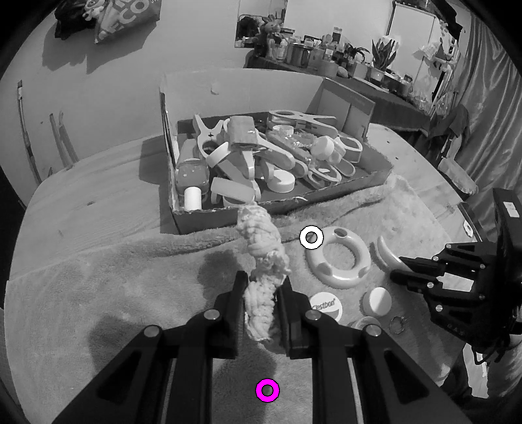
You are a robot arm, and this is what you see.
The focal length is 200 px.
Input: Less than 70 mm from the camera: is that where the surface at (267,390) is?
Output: no
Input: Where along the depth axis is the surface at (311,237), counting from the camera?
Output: 196 mm
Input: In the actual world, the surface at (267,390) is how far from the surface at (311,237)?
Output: 147 mm
